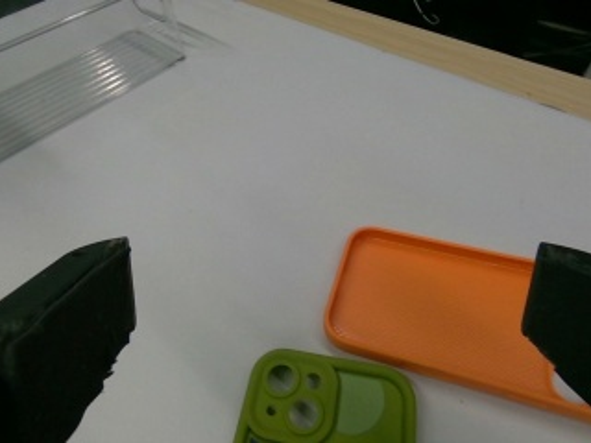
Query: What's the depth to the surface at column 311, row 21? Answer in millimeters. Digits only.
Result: 436
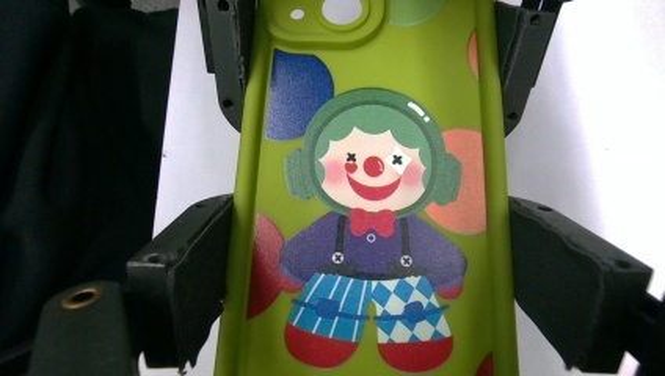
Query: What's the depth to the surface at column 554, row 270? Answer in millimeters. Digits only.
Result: 66
